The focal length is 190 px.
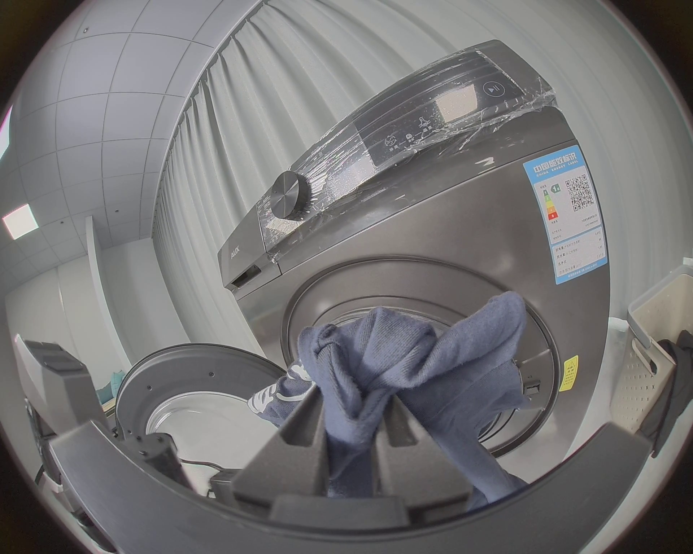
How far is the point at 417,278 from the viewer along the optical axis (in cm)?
18.5

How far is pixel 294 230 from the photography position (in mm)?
226

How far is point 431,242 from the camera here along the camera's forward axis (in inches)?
6.41

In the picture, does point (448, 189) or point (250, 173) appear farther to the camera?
point (250, 173)

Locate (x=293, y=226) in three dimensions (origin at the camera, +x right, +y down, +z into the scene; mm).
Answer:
(-67, -61, 225)

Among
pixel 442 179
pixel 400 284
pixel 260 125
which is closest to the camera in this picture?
pixel 442 179

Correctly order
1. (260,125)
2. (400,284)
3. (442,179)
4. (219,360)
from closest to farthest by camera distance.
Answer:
(442,179) → (400,284) → (219,360) → (260,125)

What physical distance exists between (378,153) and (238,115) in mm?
1344

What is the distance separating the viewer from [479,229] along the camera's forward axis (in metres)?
0.14

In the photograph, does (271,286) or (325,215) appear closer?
(325,215)

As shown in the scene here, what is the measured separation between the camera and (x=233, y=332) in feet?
4.98

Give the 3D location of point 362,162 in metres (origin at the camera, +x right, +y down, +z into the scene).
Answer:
(0.015, -0.108, 0.163)

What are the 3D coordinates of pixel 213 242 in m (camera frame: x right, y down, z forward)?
(-1.043, -0.261, 1.266)

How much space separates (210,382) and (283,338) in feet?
0.53

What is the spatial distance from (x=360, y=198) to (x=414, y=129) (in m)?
0.08

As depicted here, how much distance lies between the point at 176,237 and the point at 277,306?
7.977 feet

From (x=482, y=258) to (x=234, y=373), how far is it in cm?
40.0

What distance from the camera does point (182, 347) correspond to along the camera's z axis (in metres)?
0.26

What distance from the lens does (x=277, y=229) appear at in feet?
0.80

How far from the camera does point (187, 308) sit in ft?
6.83

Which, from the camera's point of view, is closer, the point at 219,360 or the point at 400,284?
the point at 400,284

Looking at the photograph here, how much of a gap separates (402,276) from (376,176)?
10.3cm

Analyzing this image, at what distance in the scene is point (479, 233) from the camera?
13.9cm
